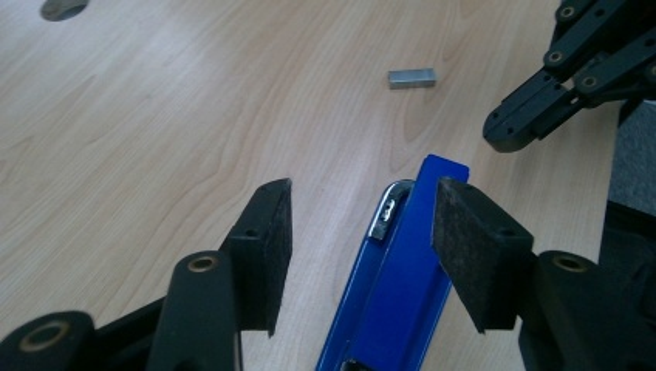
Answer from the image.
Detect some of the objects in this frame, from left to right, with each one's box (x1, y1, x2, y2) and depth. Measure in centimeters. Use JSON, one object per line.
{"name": "blue stapler", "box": [317, 155, 469, 371], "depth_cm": 15.6}
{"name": "silver staple strip", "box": [388, 68, 436, 90], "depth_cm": 26.2}

